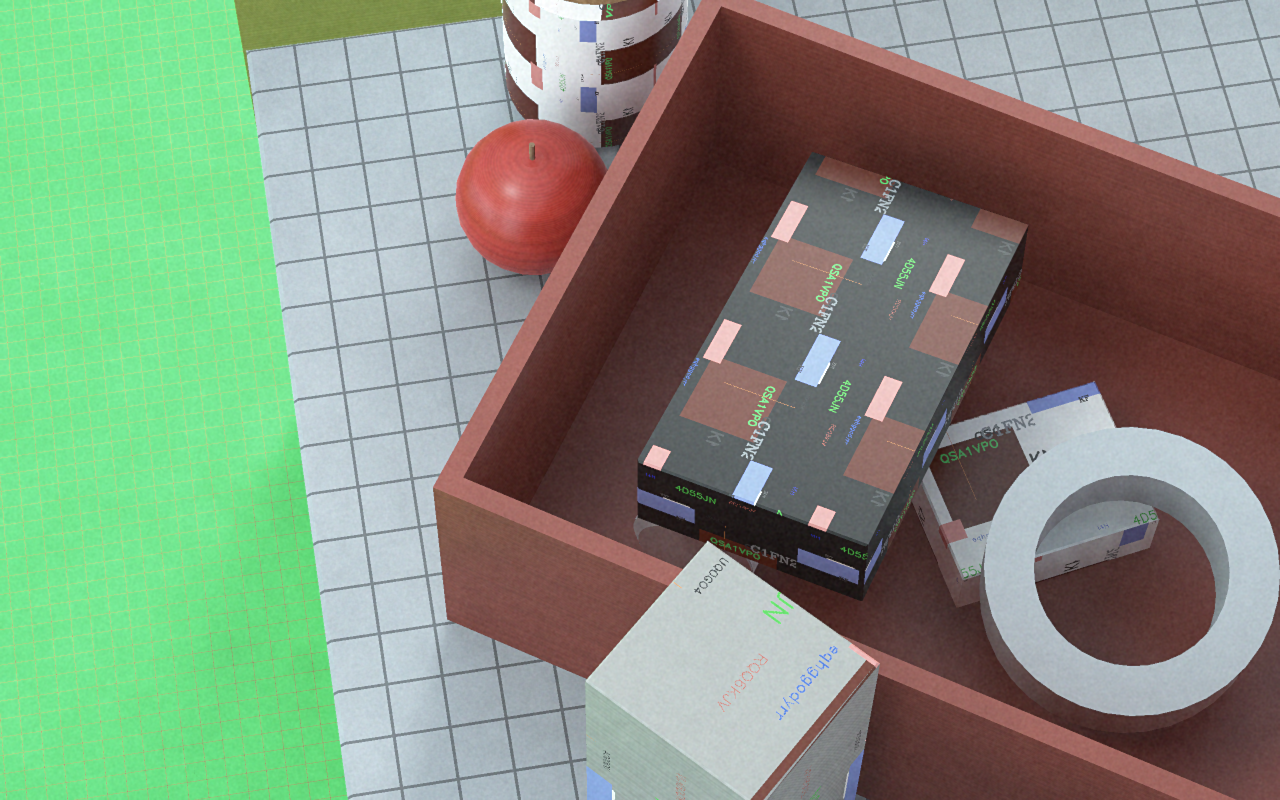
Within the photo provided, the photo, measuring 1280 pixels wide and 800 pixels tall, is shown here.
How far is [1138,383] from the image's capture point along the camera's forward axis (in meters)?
1.36

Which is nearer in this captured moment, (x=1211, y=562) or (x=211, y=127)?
(x=1211, y=562)

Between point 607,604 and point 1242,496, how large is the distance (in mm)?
253

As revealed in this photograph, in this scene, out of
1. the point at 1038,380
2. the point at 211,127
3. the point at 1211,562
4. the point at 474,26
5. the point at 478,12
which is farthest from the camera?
the point at 211,127

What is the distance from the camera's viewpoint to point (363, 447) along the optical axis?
1.35 meters

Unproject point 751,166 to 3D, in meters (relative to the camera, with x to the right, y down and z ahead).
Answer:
(0.050, -0.104, 1.404)

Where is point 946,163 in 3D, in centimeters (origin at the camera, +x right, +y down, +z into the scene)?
(13.0, -10.0, 133.5)

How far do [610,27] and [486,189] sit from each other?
0.09m

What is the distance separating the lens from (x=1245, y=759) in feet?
4.19

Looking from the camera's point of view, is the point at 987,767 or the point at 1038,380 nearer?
the point at 987,767

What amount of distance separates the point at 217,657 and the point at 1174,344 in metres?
1.00

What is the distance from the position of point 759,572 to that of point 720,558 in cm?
20.8

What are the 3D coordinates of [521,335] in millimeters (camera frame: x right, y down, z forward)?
(-46, -25, 1235)

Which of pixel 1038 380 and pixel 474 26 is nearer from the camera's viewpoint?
pixel 1038 380

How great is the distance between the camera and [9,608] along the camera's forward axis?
87.28 inches

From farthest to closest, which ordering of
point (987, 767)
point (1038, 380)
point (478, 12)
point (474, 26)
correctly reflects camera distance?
point (478, 12)
point (474, 26)
point (1038, 380)
point (987, 767)

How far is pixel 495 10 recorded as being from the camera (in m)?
1.89

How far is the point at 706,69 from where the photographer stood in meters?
1.33

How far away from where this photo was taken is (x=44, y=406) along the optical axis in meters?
2.29

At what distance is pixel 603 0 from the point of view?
4.335 ft

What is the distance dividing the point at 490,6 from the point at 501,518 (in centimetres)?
74.1

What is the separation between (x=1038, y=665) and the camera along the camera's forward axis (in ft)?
4.03

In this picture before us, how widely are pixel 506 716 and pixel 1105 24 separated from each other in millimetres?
438
